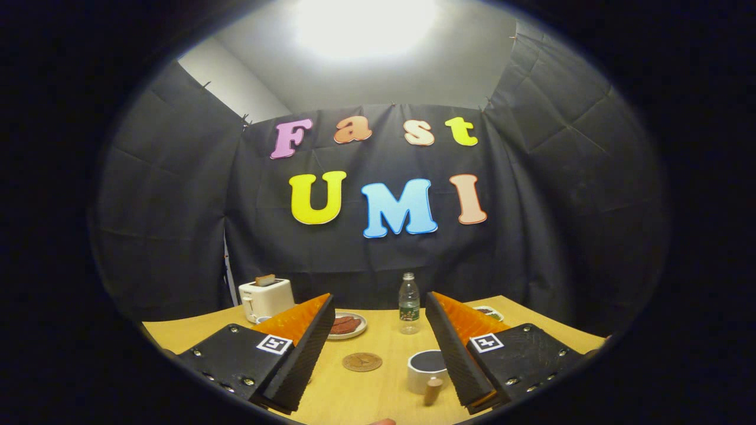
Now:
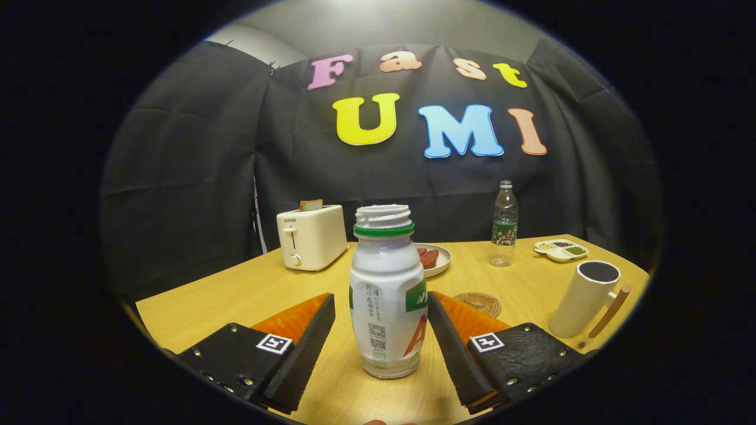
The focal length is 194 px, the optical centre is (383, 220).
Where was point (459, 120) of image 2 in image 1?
[398, 198]
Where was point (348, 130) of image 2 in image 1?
[300, 209]
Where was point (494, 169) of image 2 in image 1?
[427, 245]
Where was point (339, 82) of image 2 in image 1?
[297, 153]
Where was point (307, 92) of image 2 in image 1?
[270, 162]
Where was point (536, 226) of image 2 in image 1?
[472, 289]
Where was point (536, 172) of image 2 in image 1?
[473, 239]
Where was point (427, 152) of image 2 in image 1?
[366, 233]
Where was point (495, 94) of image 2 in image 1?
[439, 160]
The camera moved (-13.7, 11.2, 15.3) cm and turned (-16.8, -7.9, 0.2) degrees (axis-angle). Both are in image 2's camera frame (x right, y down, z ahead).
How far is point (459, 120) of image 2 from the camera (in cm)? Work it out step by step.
In image 1: (398, 198)
Lens distortion: too large to triangulate
Estimated depth: about 70.3 cm
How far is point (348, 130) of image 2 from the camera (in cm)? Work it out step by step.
In image 1: (300, 209)
Lens distortion: too large to triangulate
Estimated depth: about 77.7 cm
